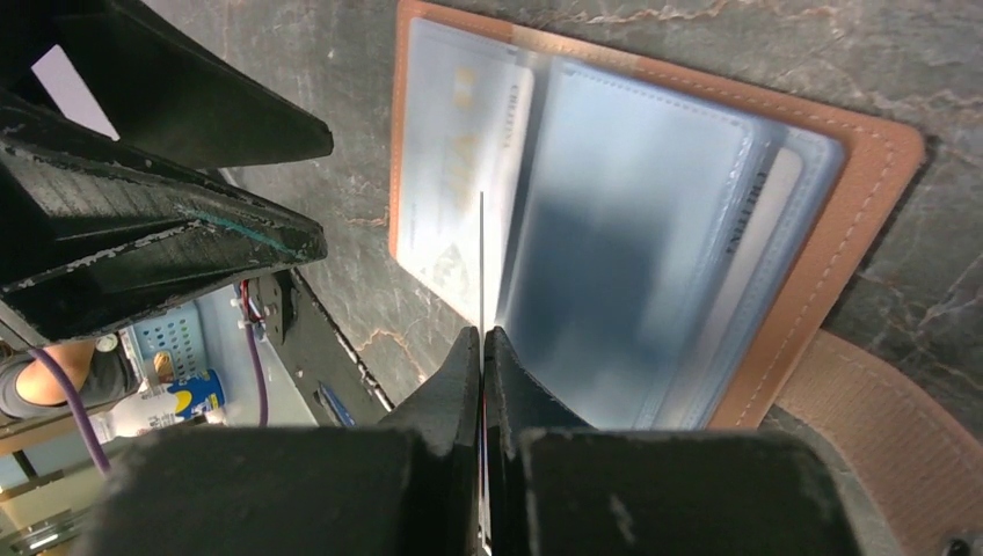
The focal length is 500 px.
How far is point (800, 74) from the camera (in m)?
0.095
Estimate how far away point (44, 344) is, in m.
0.139
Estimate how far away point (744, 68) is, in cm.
10.3
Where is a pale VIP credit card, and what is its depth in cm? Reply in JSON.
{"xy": [468, 83], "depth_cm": 15.3}
